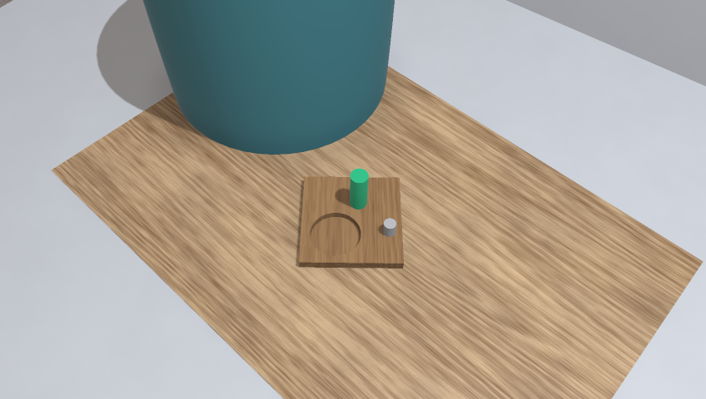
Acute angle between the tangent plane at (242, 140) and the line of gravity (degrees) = 2
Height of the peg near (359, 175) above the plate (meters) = 0.04
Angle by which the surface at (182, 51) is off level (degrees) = 89
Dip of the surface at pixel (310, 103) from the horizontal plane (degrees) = 89
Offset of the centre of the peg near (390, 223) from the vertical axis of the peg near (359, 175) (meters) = 0.04
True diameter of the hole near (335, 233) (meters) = 0.05
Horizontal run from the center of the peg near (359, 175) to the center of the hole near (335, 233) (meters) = 0.04
